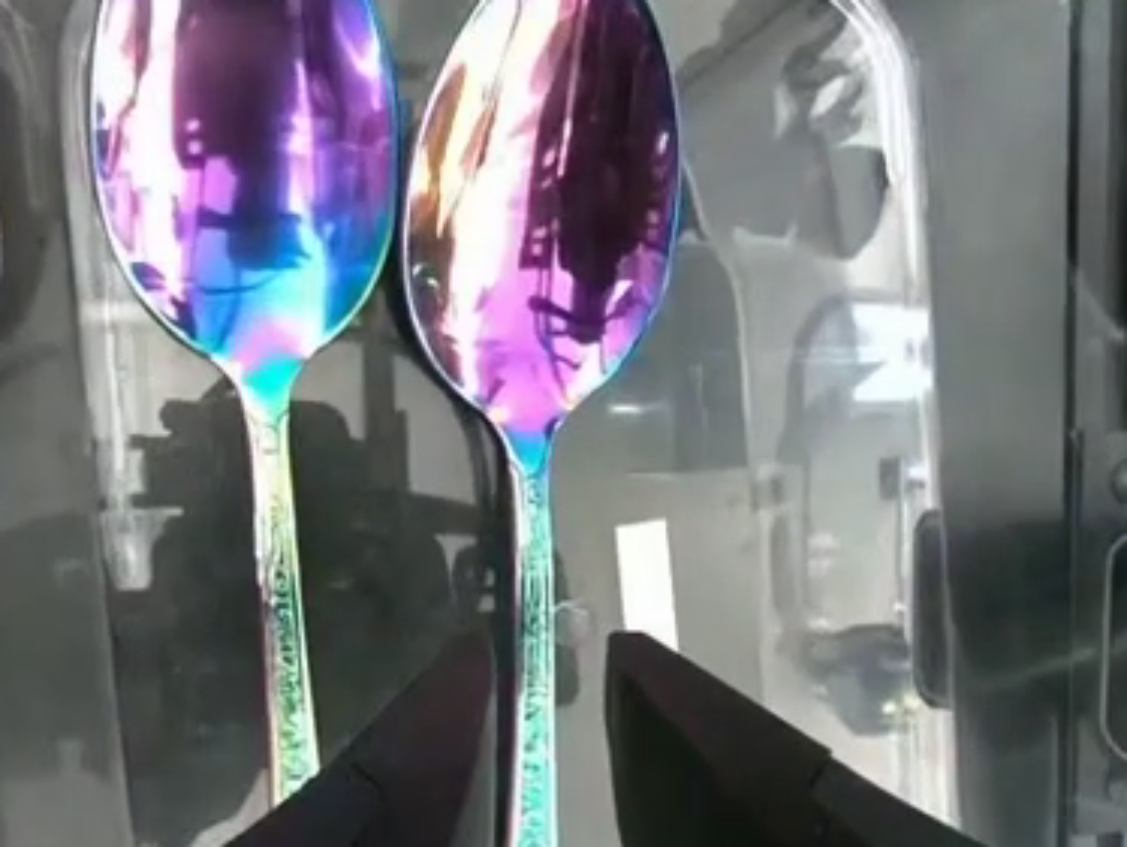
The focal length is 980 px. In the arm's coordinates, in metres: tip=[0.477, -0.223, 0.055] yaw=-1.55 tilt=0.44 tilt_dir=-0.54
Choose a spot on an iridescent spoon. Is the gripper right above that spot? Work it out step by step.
Iridescent spoon: at (242, 70)
Going straight down, the gripper lands at: (439, 622)
Offset right in the picture ≈ -0.032 m
Offset up in the picture ≈ 0.077 m
Picture right, in the arm's axes = (cos(yaw), sin(yaw)) = (cos(-1.55), sin(-1.55)) = (0.021, -1.000)
Picture up, in the arm's axes = (-sin(yaw), cos(yaw)) = (1.000, 0.021)
Move = offset right × picture right + offset up × picture up = -0.032 × (0.021, -1.000) + 0.077 × (1.000, 0.021) = (0.076, 0.034) m
New position = tip + move = (0.477, -0.223) + (0.076, 0.034) = (0.553, -0.189) m
Distance to move = √(0.076² + 0.034²) = 0.083 m
Lined up (within 0.02 m)? 0.083 ≥ 0.02, so no
